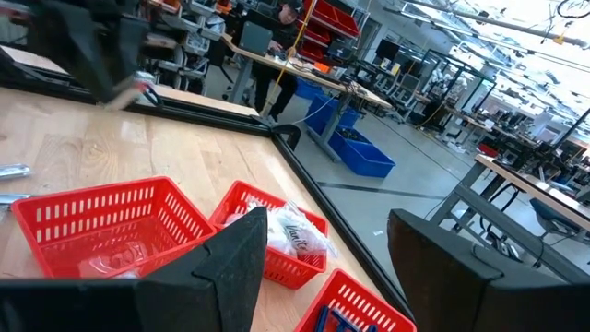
Q: Quick one: the surface at <299, 249> nearer the lens than the surface at <527, 89>?
1) Yes 2) No
A: 1) Yes
Q: How far is the surface at <489, 133> from where the picture was taken?
1) 4.80m 2) 2.61m 3) 8.83m
A: 1) 4.80m
Q: depth of the surface at <407, 81>
1) 3.40m 2) 5.04m
A: 2) 5.04m
Q: Relative to the camera, is the surface at <31, 114> nearer than the surface at <236, 37>?
1) No 2) Yes
A: 2) Yes
Q: What's the spatial distance between the surface at <31, 114> and the surface at <489, 133>?
1) 3.04m 2) 5.63m
A: 2) 5.63m
Q: Using depth, how far is the surface at <407, 81> from the surface at <232, 16>?
1) 10.94m 2) 6.45m 3) 18.55m 4) 3.80m
A: 4) 3.80m
Q: What is the Euclidean distance between the surface at <527, 89> and the surface at <299, 249>?
1) 10.76m 2) 5.60m
A: 2) 5.60m
Q: So how far away from us is the surface at <232, 16> in this picture?
1) 6.95m 2) 2.07m 3) 3.79m 4) 12.72m
A: 2) 2.07m
